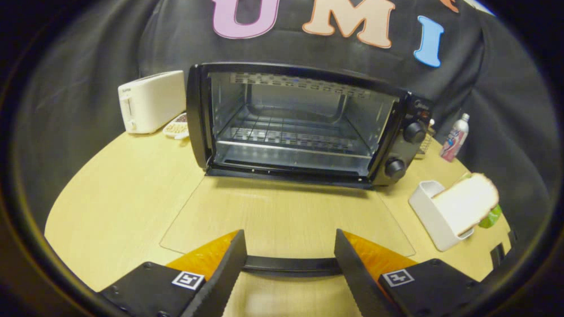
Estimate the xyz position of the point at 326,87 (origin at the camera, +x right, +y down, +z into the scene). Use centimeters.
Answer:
(4.7, -9.0, 18.6)

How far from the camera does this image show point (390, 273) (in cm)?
6.0

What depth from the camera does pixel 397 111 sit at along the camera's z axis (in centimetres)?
19.4

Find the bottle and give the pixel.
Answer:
(454, 138)

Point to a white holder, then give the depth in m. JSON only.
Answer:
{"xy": [433, 216], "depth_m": 0.194}

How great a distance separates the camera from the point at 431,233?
0.189m

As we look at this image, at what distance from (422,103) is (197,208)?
338 mm

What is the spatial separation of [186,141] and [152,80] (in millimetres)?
202

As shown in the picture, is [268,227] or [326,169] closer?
[268,227]

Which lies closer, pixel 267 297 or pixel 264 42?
pixel 267 297

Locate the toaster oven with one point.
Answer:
(301,119)

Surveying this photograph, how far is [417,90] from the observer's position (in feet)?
2.002

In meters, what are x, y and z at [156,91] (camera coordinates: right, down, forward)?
(-0.312, -0.190, 0.352)

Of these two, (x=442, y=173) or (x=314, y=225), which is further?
(x=442, y=173)

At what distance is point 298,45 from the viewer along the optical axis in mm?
546

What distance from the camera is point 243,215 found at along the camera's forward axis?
0.224 m

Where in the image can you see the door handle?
(289, 265)

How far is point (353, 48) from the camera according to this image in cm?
53.8

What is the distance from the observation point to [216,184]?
265 millimetres

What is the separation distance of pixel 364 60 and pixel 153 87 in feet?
2.306

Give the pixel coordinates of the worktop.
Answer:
[114, 199]

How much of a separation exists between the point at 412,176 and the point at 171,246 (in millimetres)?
460
